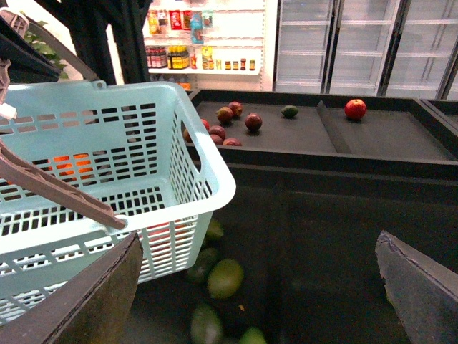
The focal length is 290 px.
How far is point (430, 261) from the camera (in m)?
0.08
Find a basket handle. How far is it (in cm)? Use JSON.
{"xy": [16, 170], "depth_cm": 19.4}
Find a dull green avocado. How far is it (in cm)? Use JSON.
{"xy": [207, 331], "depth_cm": 41.3}
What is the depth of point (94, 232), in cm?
23.9
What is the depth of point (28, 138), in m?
0.43
